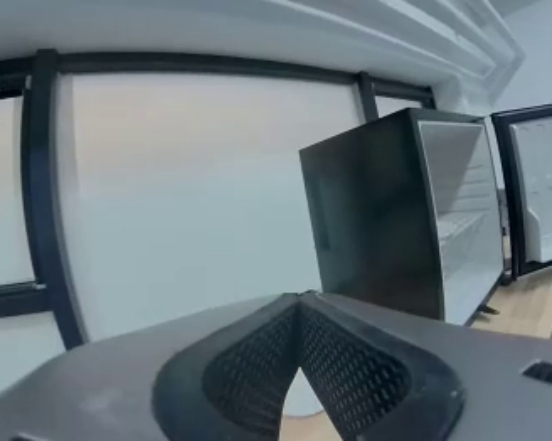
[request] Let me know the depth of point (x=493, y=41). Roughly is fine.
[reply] Around 1.38 m.
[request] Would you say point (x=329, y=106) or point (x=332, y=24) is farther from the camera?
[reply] That would be point (x=329, y=106).
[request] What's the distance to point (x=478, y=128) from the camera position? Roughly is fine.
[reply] The camera is 0.53 m from point (x=478, y=128).
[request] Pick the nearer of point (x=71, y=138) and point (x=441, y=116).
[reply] Point (x=441, y=116) is the nearer one.
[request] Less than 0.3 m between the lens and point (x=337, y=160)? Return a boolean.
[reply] false
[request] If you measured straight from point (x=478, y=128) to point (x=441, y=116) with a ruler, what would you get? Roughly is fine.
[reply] Best guess: 0.26 m.
